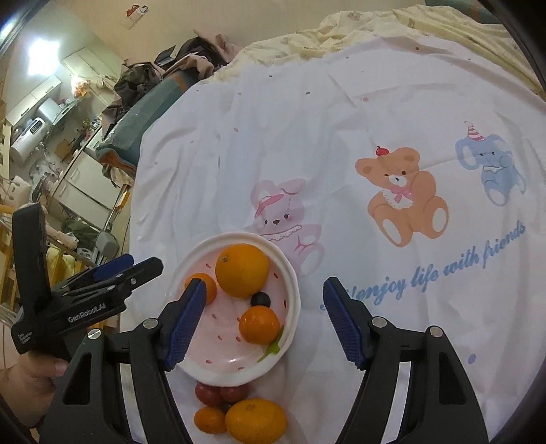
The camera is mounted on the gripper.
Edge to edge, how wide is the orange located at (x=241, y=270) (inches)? 2.4 inches
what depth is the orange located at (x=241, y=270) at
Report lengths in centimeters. 22.3 centimeters
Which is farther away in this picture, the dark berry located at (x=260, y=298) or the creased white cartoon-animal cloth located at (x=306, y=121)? The creased white cartoon-animal cloth
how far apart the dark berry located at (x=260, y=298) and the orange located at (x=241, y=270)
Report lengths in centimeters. 4.1 centimeters
